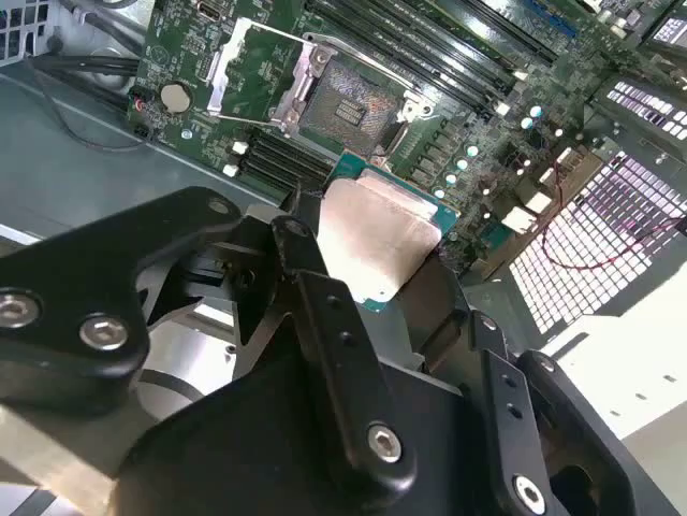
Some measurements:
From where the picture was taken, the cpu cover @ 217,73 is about 0.246 metres away.
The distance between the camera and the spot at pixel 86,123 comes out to 0.297 metres.
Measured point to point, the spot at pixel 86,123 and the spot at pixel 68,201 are 0.093 metres apart.
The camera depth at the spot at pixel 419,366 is 0.125 metres.
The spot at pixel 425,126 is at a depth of 0.310 metres.
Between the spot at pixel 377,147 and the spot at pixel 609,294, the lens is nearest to the spot at pixel 609,294.
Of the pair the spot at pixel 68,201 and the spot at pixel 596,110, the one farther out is the spot at pixel 596,110.
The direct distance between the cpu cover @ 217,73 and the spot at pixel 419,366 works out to 0.207 metres.
